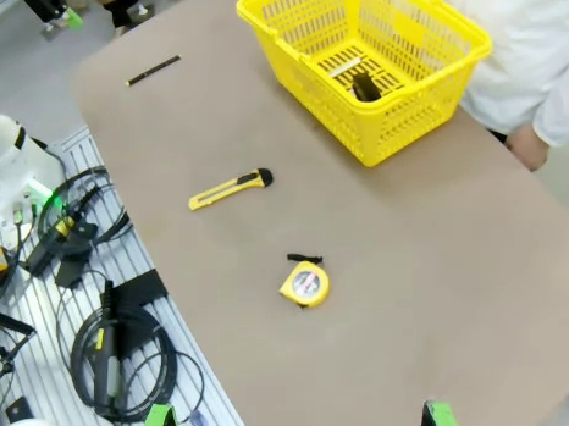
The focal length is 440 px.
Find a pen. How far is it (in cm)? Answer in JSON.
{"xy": [142, 76], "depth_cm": 86.2}
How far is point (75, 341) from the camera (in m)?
0.799
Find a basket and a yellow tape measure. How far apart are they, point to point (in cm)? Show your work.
Basket: pixel (326, 29), depth ~ 75.4 cm
Yellow tape measure: pixel (308, 286), depth ~ 61.6 cm
Gap across the image ~ 48.7 cm
Depth gap = 75.4 - 61.6 = 13.8 cm
Distance = sqrt(gap across the image**2 + depth gap**2) = sqrt(48.7**2 + 13.8**2) = 50.6 cm
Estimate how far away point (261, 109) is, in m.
0.774
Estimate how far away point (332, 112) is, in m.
0.633
